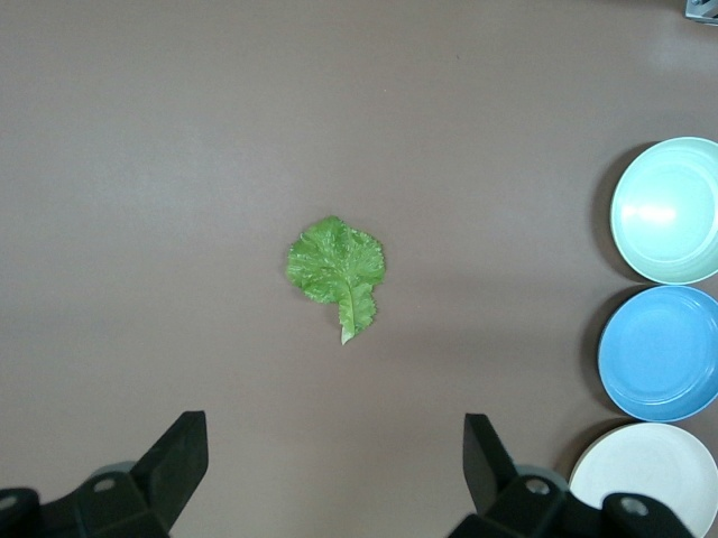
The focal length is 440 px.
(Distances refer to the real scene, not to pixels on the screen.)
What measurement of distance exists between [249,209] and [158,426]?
329 millimetres

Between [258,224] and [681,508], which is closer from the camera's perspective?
[258,224]

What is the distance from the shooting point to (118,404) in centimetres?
59.6

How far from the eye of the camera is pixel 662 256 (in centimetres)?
60.0

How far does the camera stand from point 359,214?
587 mm

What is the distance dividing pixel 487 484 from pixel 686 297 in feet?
2.098

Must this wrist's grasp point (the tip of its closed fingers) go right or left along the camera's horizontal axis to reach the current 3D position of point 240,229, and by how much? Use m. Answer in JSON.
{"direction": "left", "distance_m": 0.153}

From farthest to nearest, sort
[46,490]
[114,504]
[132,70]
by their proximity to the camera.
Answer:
1. [46,490]
2. [132,70]
3. [114,504]

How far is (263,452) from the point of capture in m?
0.613

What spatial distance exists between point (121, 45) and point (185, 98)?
0.102 metres

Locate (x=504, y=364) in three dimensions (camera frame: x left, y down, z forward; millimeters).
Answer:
(-201, 129, 616)

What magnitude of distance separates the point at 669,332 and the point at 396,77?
0.522 m

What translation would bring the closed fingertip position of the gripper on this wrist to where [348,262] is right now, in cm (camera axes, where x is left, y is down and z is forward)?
(0.9, -7.7, 41.6)

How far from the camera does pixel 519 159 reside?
0.590m

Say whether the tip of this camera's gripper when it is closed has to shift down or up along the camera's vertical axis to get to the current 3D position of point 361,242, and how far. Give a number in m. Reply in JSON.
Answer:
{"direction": "up", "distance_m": 0.104}

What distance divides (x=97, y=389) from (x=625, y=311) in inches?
29.10

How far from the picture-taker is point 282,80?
565 millimetres

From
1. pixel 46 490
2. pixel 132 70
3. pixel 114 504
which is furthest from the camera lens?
pixel 46 490

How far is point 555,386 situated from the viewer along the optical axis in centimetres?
62.3

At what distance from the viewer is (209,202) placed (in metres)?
0.575

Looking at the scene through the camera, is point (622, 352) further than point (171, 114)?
Yes

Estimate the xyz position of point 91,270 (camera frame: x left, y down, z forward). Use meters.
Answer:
(0.362, -0.004, 0.577)

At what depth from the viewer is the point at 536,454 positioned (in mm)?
632

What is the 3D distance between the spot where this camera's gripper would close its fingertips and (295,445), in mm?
492

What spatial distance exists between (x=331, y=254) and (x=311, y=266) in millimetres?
31

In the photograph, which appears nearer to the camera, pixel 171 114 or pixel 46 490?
pixel 171 114

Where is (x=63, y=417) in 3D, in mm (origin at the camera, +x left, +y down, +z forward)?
(413, 198, 594)
